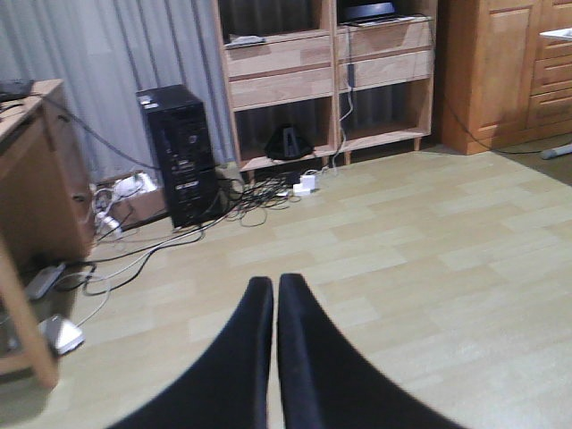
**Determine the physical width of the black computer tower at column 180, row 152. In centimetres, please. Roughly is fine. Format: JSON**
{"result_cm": 25}

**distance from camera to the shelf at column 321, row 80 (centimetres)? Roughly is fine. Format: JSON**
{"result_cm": 235}

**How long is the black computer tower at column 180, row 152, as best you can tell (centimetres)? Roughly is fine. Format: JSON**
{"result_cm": 70}

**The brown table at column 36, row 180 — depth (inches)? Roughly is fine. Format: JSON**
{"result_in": 71}

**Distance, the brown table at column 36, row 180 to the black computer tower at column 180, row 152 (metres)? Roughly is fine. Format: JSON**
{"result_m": 0.59}

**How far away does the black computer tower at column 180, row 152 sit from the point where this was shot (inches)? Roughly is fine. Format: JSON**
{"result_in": 79}

